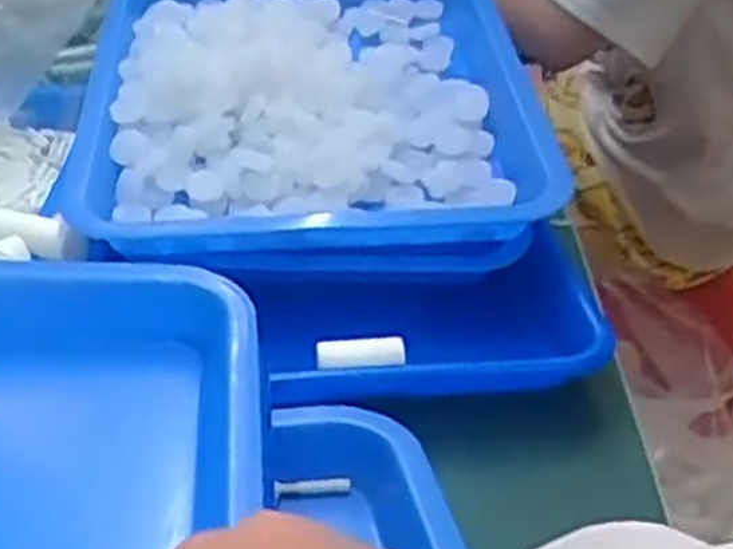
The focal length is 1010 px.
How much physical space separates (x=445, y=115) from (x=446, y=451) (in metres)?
0.228

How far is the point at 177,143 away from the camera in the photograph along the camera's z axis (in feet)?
1.801

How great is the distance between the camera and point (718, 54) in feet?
3.307

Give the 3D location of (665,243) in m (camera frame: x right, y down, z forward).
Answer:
(0.321, -0.034, 1.123)

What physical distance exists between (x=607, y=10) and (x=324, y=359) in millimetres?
486

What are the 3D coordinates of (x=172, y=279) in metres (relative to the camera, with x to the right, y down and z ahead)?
(-0.079, 0.002, 0.409)

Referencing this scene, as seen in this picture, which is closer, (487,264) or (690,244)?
(487,264)

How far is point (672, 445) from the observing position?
1.075m

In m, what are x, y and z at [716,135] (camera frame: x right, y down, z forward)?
(0.352, -0.140, 1.053)

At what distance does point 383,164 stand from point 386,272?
0.068 meters

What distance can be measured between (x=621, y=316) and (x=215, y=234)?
709 mm

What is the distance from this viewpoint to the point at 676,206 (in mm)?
1059

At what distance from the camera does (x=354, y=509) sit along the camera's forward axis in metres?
0.422

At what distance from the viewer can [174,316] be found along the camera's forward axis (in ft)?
1.351

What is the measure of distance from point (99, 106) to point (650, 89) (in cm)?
60.2

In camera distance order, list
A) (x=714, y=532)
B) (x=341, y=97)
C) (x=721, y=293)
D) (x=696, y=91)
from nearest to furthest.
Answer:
1. (x=341, y=97)
2. (x=696, y=91)
3. (x=714, y=532)
4. (x=721, y=293)

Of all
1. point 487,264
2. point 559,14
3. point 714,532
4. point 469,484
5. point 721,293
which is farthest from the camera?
point 721,293

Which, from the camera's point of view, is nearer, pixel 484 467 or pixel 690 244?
pixel 484 467

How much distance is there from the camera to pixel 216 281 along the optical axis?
414 millimetres

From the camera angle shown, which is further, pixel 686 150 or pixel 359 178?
pixel 686 150

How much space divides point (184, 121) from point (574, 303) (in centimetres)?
23.5

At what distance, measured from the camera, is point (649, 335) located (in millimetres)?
1094

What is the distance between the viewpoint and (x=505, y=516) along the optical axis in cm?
45.1
